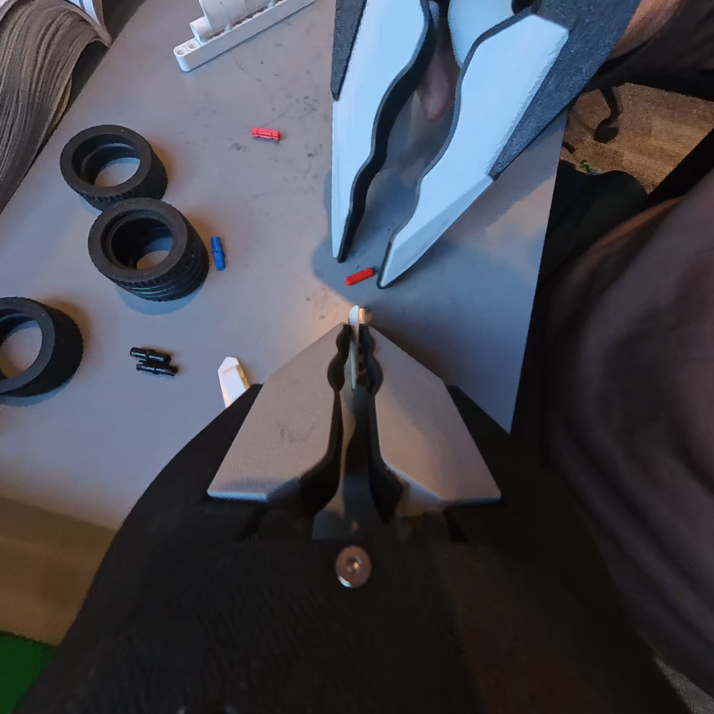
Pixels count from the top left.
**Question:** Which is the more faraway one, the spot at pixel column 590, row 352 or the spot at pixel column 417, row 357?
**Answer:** The spot at pixel column 590, row 352

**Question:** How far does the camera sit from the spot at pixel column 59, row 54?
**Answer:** 6.1 inches

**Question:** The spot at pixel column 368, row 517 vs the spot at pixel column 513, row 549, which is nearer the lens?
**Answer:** The spot at pixel column 513, row 549

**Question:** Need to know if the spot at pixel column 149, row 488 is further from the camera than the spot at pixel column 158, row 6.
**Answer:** No

